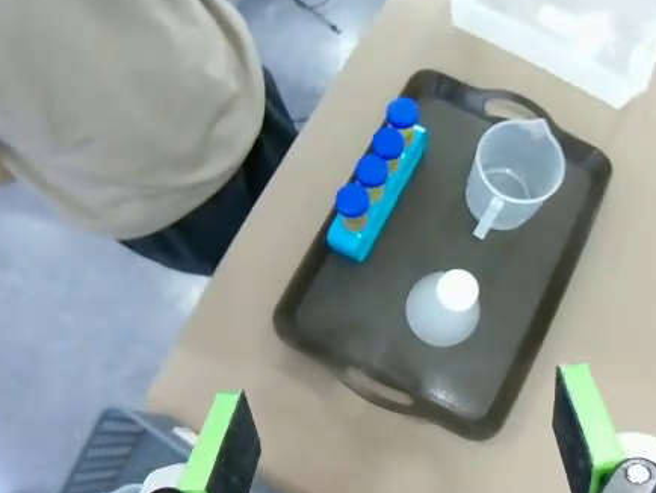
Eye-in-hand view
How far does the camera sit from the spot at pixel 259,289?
0.656 meters
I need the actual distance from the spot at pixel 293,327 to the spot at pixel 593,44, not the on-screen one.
0.578 meters
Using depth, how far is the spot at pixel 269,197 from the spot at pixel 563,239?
0.368 meters
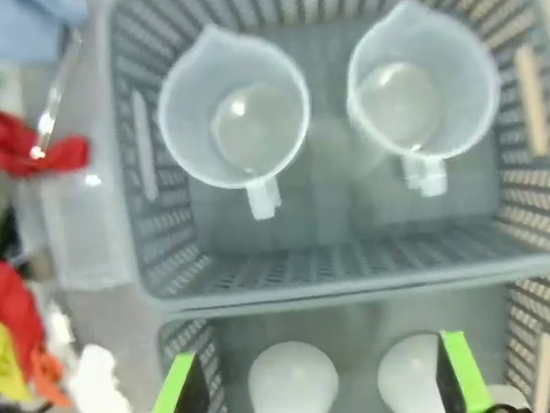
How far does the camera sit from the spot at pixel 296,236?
0.372 meters
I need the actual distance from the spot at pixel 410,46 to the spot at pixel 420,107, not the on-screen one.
0.079 meters
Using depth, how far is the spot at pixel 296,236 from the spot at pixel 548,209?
0.212 meters
